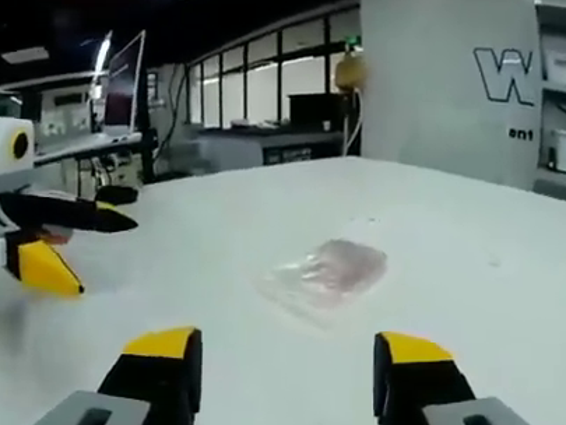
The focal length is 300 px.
- How far away from the viewer does the surface at (310, 167) sit?
- approximately 93.0 cm
- How far is the surface at (453, 276) to the surface at (494, 77)?
- approximately 202.0 cm
- How far back from the lens is the surface at (220, 390)?
- approximately 16.6 cm
- Does the camera see the surface at (467, 347) at a greater distance than the surface at (494, 77)? Return a boolean.
- false
